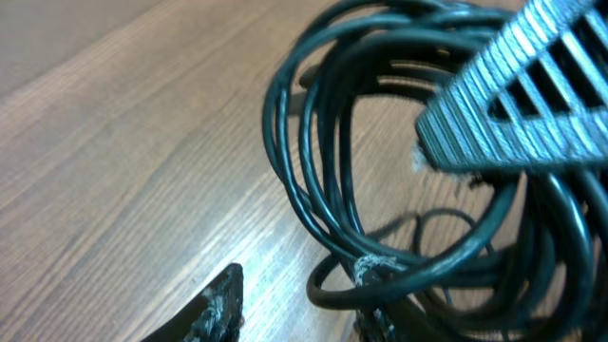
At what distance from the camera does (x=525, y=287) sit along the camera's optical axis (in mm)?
78

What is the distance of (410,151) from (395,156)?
23mm

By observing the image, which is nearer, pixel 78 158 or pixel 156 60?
pixel 78 158

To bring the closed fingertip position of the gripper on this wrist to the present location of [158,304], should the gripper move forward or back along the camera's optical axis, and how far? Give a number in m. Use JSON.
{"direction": "forward", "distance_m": 0.211}

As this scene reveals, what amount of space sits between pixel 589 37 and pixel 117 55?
565mm

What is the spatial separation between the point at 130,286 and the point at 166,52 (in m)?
0.35

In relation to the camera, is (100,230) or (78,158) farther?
(78,158)

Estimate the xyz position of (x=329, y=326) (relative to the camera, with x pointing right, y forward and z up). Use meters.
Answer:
(0.024, 0.301, -0.152)

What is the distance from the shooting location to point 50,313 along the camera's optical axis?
29.9 cm

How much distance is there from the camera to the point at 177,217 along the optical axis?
351mm

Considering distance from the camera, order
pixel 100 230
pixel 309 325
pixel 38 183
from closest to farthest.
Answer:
pixel 309 325
pixel 100 230
pixel 38 183

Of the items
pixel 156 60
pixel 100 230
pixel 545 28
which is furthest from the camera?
pixel 156 60

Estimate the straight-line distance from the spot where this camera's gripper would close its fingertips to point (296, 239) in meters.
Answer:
0.25

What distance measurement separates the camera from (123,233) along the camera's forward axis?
0.34 m

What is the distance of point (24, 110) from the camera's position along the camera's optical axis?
16.51 inches

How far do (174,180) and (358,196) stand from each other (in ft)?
0.73

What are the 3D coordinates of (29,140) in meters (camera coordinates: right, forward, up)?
(-0.357, 0.396, 0.041)

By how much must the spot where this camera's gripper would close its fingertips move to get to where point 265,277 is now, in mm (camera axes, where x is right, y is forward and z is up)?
(-40, 227, -77)

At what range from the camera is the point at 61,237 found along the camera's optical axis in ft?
1.10

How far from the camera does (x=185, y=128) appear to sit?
41.2cm

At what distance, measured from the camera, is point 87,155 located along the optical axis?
0.39 metres

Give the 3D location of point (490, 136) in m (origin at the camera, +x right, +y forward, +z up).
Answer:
(0.041, 0.067, 0.008)

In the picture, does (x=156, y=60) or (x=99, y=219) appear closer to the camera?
(x=99, y=219)

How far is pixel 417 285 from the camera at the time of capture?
7.8cm

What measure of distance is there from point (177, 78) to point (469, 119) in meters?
0.47

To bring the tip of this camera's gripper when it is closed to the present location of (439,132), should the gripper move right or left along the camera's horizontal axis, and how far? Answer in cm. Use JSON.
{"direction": "right", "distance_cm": 3.3}

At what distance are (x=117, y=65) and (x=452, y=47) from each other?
52.1 centimetres
